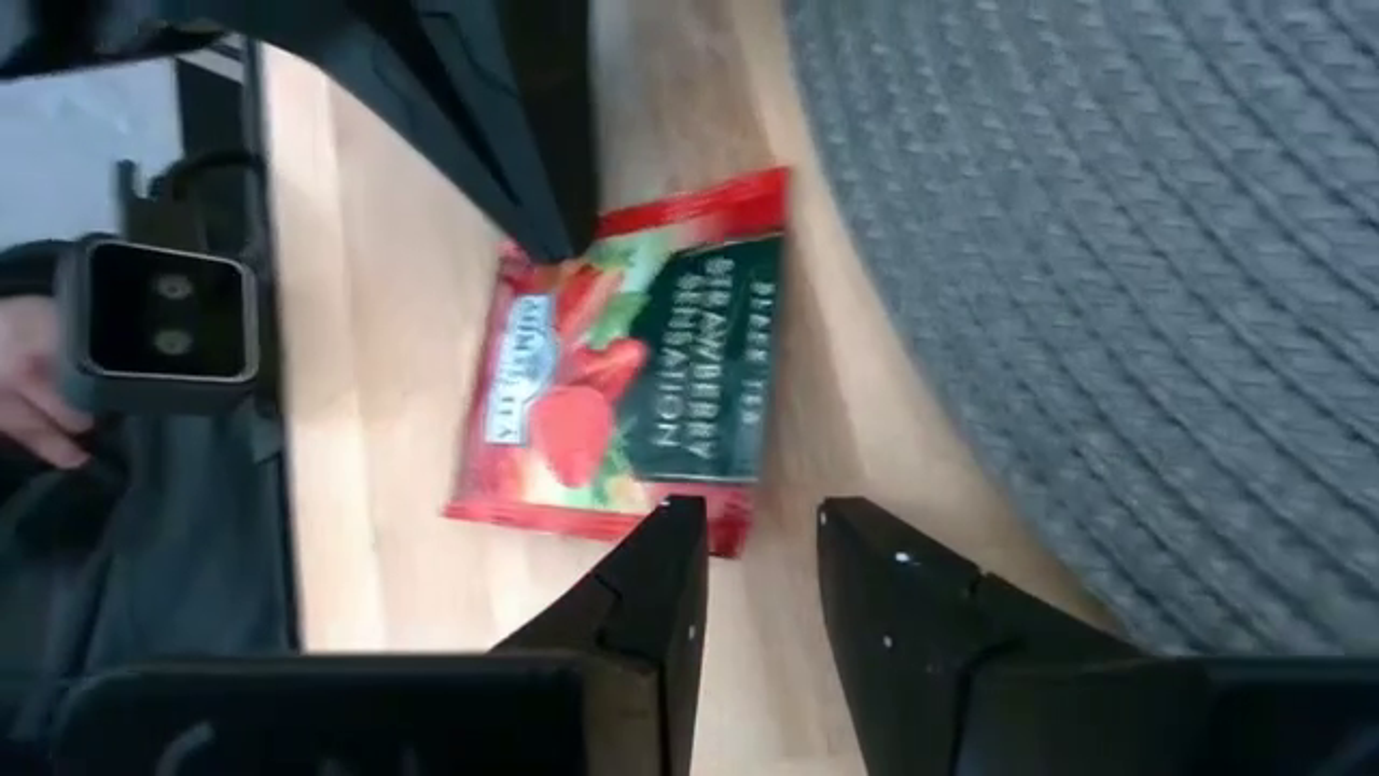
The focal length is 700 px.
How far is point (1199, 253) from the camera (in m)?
0.08
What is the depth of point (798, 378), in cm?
11.6
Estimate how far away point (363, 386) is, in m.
0.20
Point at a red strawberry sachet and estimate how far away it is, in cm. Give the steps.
Position in the image: (615, 421)
Endpoints: (596, 538), (644, 205)
Size in the image = sqrt((644 - 596)^2 + (538 - 205)^2) = 336 px
Real size: about 6.7 cm
Distance from the camera = focal length * real size / size in the image = 700 * 6.7 / 336 = 14.0 cm
